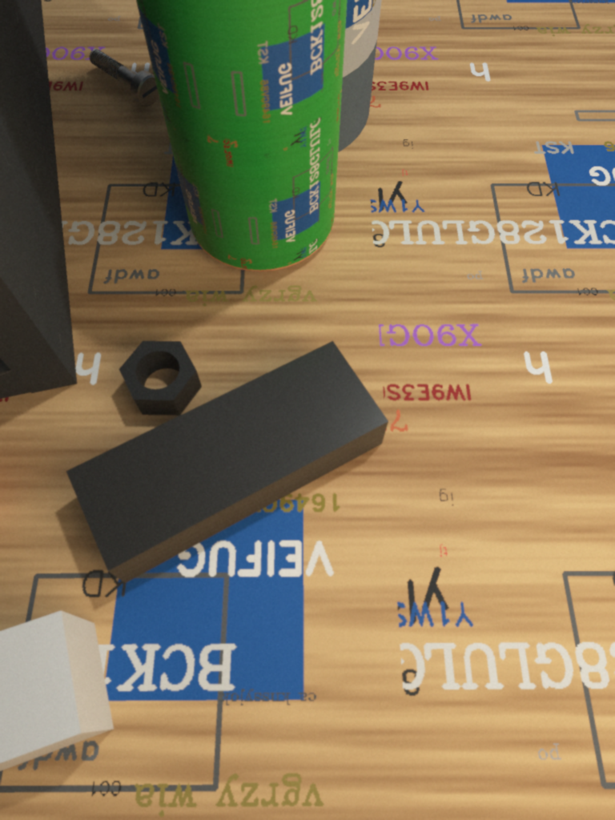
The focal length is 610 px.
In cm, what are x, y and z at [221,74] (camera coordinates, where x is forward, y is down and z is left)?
(18.1, -10.0, 2.6)

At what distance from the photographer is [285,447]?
0.684 feet

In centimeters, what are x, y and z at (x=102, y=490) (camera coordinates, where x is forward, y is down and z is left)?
(20.2, 2.7, 6.8)

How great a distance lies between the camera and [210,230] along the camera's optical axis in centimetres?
24.8

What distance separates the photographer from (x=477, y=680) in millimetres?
196

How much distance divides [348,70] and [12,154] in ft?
0.47

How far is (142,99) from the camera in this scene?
12.09 inches

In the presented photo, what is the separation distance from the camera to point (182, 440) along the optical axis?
0.687 feet

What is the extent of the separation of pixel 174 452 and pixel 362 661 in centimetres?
9.4

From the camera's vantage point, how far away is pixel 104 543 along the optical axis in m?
0.19

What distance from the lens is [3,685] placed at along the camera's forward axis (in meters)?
0.17

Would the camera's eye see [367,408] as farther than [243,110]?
Yes

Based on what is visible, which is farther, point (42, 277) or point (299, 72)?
point (42, 277)

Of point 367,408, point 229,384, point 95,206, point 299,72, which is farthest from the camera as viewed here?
point 95,206

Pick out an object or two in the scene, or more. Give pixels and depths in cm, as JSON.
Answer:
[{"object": "block", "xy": [225, 460], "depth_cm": 20.6}, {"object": "bolt", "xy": [122, 74], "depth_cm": 30.9}]

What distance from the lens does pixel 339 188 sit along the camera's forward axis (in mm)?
289

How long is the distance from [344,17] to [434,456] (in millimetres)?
151

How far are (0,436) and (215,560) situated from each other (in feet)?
0.32
